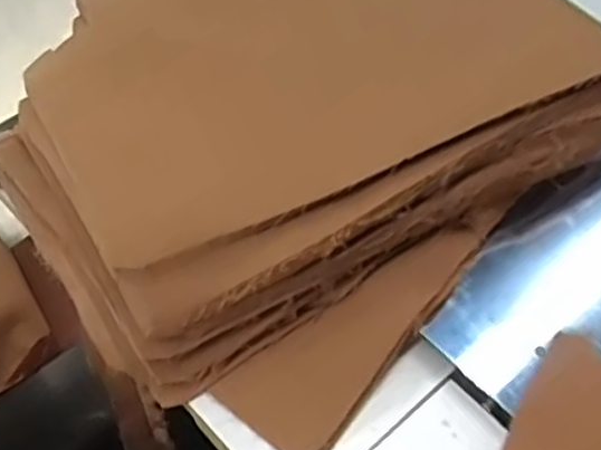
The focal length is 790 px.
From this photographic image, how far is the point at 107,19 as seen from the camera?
635mm

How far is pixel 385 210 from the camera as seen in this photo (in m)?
0.537

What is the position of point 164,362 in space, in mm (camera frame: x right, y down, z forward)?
(-90, 91, 522)

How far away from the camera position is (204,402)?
0.542 meters

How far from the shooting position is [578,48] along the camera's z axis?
61.4 cm

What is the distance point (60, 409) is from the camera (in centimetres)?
128.4

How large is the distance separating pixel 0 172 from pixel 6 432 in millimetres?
785

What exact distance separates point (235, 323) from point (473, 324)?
17.1cm

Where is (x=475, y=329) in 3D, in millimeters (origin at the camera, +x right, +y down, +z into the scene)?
(123, 74, 567)

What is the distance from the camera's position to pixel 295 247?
515 mm

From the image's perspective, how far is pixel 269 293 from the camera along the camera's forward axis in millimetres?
527

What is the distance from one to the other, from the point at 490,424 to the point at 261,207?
21.7 cm

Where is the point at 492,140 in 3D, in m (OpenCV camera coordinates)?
(0.130, -0.058, 0.549)

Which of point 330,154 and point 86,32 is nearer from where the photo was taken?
point 330,154

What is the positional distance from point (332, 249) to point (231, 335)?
0.089 meters

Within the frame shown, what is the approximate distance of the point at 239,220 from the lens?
1.665 ft

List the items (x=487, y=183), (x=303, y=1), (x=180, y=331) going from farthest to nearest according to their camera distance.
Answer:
(x=303, y=1), (x=487, y=183), (x=180, y=331)

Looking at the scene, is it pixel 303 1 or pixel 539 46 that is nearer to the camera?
pixel 539 46

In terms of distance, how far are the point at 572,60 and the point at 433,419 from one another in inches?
11.22

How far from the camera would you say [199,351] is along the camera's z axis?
52.9cm

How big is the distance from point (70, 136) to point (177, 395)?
0.193 metres

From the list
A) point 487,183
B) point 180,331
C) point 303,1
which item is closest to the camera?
point 180,331

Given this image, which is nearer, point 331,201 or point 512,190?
point 331,201
